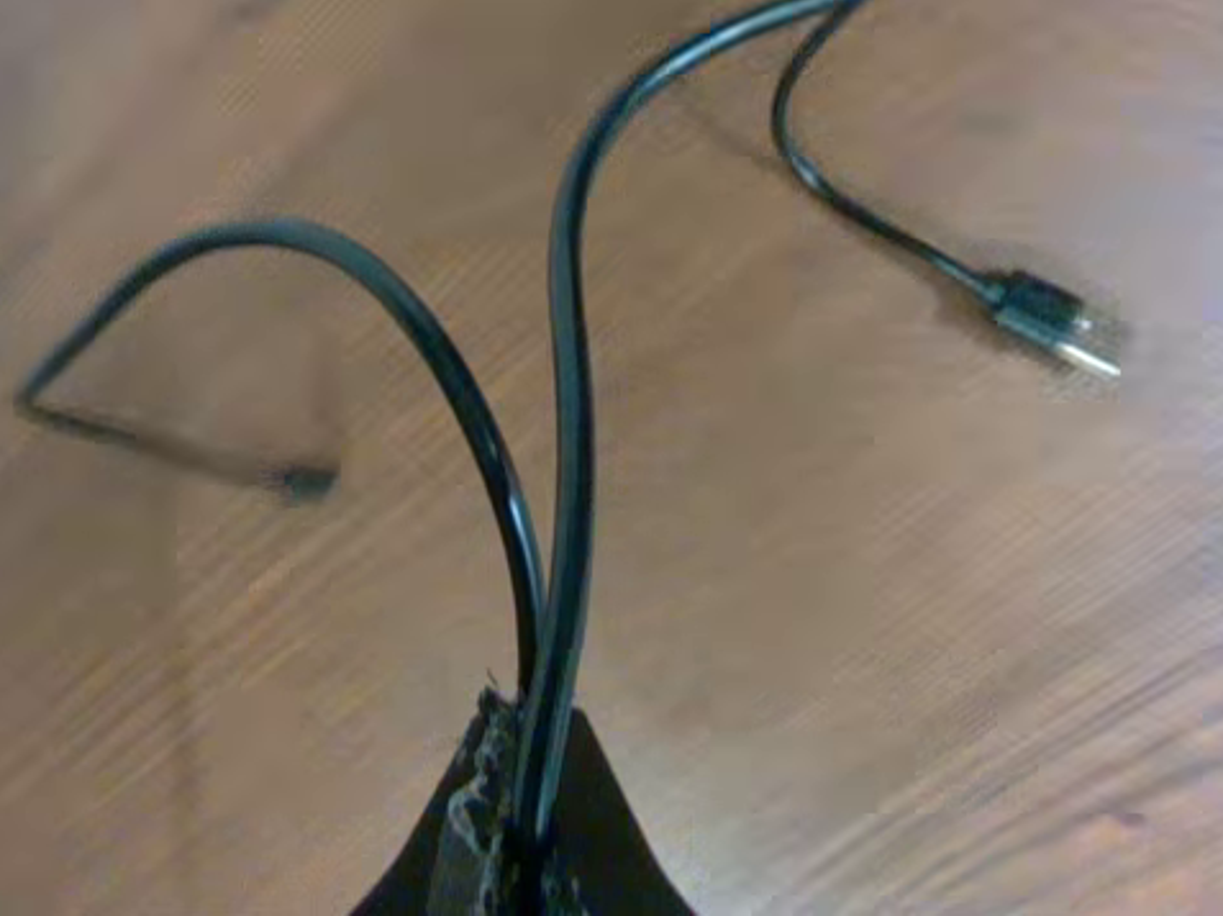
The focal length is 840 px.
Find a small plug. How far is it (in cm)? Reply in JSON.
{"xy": [1039, 311], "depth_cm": 19.2}
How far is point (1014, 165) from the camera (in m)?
0.191
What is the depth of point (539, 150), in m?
0.214
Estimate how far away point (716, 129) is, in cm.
20.4
